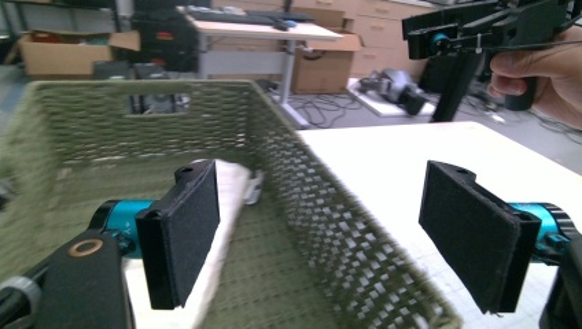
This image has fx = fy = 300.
Of pixel (x=427, y=62) and pixel (x=415, y=145), which is a longer way from the camera?
pixel (x=427, y=62)
Of pixel (x=98, y=55) and pixel (x=136, y=285), which is a longer way from the camera?
pixel (x=98, y=55)
Of pixel (x=201, y=250) and pixel (x=394, y=50), which is a longer way from the camera?
pixel (x=394, y=50)
